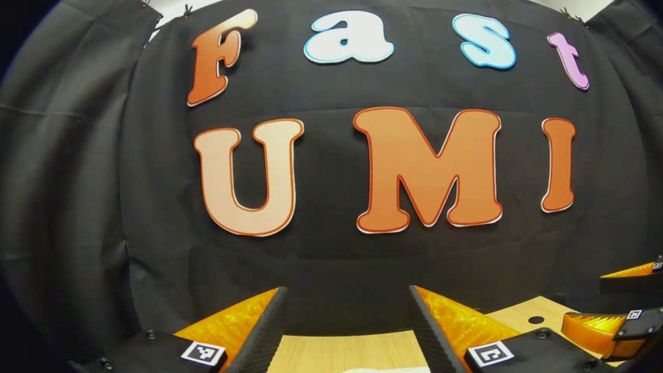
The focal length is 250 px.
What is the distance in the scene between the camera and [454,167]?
51.8 cm

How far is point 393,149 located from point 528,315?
0.78 meters

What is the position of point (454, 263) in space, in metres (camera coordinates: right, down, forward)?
(0.308, 0.224, 0.541)

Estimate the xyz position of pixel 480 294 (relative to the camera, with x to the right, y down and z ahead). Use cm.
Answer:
(41.6, 35.3, 54.7)

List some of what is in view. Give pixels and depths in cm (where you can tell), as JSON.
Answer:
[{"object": "black cloth wall", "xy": [87, 157]}, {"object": "table", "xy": [519, 313], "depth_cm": 54.2}]

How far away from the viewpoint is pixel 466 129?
513mm

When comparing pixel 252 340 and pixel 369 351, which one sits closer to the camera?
pixel 252 340

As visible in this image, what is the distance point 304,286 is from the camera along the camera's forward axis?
58.4 centimetres

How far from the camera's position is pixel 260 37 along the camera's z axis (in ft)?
1.92

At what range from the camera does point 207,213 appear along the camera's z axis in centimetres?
62.2

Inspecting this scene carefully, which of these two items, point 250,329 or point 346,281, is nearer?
point 250,329

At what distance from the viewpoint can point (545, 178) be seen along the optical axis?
20.01 inches

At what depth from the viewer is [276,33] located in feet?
1.89

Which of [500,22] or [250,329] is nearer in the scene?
[250,329]

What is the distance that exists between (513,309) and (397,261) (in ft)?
1.75

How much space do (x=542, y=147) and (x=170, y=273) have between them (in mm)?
1165

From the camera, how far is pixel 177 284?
58.8 centimetres

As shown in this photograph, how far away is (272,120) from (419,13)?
553 millimetres
